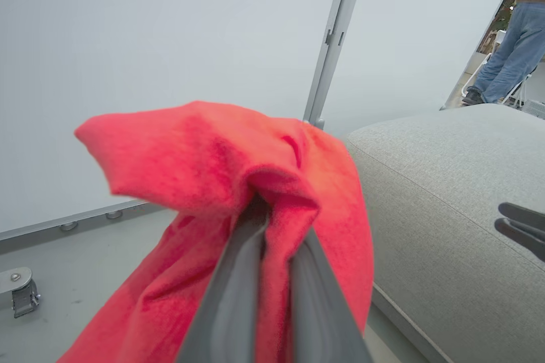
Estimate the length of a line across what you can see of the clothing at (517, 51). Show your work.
Physical span ≈ 31.2 cm
Edge pixels: (502, 42), (537, 63)
Apparent span = √((537 - 502)² + (63 - 42)²) = 41 px
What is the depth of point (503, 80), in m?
2.023
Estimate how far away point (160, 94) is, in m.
0.503
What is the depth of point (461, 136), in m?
0.549
